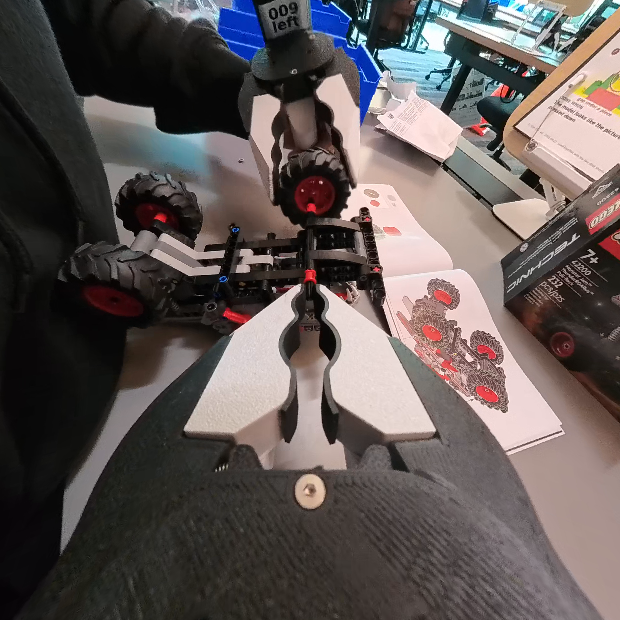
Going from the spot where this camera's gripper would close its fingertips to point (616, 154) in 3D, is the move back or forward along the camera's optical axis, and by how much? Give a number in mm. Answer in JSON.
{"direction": "forward", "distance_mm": 142}

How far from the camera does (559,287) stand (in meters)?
0.262

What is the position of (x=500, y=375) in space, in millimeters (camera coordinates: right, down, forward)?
(188, 64, 257)

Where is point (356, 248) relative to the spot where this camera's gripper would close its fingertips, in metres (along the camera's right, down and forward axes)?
(0.030, -0.026, 0.018)

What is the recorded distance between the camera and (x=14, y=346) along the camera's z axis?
0.394 feet

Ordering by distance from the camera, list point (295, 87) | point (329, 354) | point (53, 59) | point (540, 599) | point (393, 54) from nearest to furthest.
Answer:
1. point (540, 599)
2. point (329, 354)
3. point (53, 59)
4. point (295, 87)
5. point (393, 54)

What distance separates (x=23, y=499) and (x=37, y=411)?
4.6 cm

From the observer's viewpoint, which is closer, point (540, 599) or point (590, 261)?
point (540, 599)

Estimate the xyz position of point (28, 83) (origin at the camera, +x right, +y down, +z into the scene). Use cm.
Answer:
(-13.5, -10.8, 12.4)

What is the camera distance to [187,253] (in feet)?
0.587

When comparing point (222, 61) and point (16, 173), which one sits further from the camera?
point (222, 61)

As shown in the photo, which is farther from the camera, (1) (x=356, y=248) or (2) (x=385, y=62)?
(2) (x=385, y=62)

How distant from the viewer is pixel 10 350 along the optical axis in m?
0.119

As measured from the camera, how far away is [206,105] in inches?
11.63

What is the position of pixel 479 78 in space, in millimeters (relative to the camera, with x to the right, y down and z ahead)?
(1365, -1865, 2097)

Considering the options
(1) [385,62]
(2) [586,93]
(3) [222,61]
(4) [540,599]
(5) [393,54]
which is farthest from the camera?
(5) [393,54]

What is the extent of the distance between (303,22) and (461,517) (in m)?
0.335

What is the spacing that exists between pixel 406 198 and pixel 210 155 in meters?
0.308

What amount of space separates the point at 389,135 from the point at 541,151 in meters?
0.302

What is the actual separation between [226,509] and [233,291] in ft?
0.450

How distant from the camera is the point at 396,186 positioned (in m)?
0.433

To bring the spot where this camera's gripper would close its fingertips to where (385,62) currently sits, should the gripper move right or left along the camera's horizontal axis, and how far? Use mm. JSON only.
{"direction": "right", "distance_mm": 1070}

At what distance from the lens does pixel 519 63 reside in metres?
1.468

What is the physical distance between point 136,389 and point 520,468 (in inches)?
12.04

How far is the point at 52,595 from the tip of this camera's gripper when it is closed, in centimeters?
13.3

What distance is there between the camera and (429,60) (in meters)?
4.187

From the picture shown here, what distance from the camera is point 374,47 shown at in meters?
2.812
